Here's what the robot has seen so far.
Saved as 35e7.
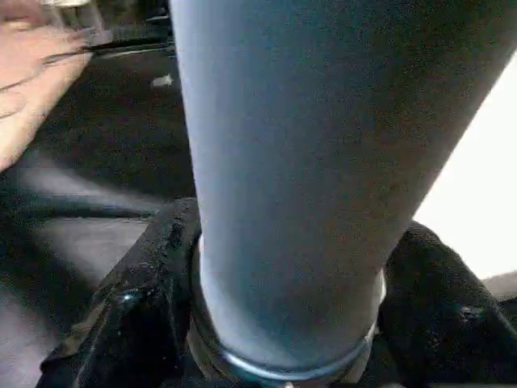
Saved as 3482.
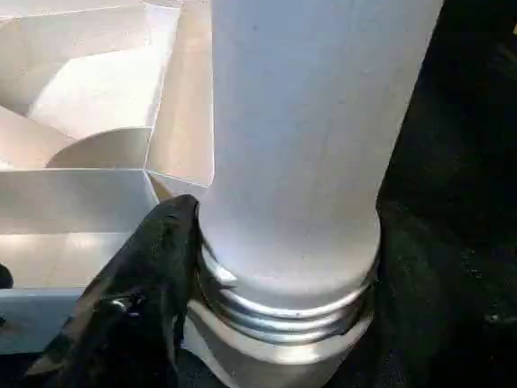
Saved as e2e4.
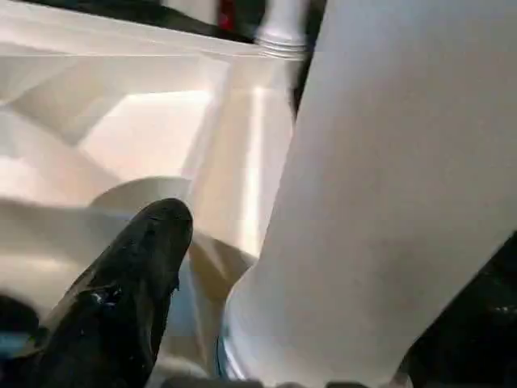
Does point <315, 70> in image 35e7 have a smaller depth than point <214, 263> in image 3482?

Yes

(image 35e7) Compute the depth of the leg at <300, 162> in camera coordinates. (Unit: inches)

Roughly 1.8 inches

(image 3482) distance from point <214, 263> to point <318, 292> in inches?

Roughly 1.0 inches

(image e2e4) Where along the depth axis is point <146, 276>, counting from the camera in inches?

Roughly 2.7 inches

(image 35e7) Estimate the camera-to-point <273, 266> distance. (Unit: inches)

Roughly 2.4 inches

